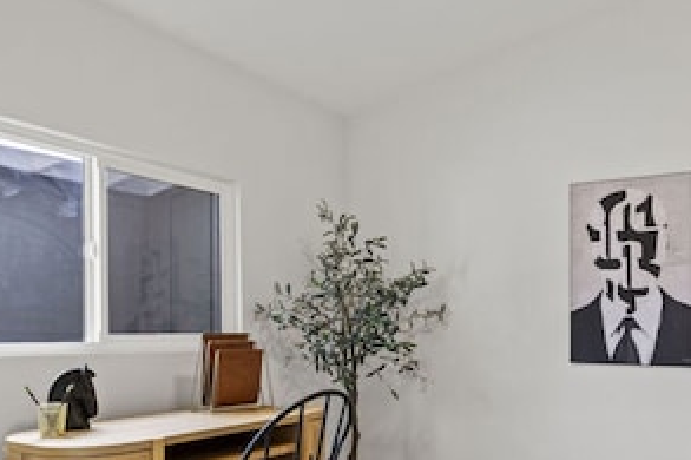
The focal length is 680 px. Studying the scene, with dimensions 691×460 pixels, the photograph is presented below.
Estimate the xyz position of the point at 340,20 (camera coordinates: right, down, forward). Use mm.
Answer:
(5, -946, 3349)

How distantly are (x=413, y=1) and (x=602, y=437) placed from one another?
2.27 m

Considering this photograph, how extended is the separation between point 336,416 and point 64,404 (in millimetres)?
1822

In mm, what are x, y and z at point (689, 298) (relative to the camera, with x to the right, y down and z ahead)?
(1622, 316, 3016)

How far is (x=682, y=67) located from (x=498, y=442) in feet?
6.89

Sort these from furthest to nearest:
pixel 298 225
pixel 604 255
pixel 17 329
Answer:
pixel 298 225 > pixel 604 255 > pixel 17 329

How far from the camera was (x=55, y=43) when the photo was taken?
9.41 ft

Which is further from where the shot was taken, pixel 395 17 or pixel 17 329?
pixel 395 17

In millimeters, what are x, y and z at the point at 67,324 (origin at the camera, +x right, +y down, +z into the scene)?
(-1099, 398, 2905)

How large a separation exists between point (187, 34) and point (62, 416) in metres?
1.76

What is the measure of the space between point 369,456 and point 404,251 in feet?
4.15

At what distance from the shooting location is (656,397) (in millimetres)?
3064

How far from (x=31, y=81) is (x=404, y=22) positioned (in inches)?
64.3

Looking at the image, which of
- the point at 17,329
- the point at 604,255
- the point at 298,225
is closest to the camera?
the point at 17,329

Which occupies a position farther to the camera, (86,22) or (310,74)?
(310,74)

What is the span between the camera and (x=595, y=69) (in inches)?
136

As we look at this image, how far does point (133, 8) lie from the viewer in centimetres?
307

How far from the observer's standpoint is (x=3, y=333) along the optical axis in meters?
2.70

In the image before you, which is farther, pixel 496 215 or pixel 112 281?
pixel 496 215

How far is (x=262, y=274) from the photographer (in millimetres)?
3679

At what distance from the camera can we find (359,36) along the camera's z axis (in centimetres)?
351

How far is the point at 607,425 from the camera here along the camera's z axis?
10.5 feet

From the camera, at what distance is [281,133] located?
12.7ft
